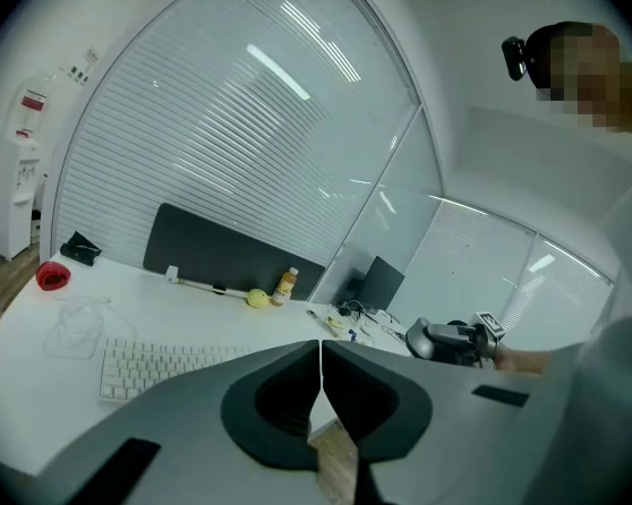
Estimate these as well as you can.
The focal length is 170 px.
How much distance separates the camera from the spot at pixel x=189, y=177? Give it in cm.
Approximately 42.8 centimetres.

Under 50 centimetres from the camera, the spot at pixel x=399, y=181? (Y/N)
N.

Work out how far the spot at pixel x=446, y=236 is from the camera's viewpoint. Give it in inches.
Approximately 63.1 inches.

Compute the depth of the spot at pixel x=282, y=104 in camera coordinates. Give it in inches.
Approximately 19.1 inches.

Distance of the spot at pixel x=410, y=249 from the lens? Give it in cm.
Approximately 163.0 centimetres.

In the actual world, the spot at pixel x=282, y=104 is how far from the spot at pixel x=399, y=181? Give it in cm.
Approximately 89.3 centimetres.

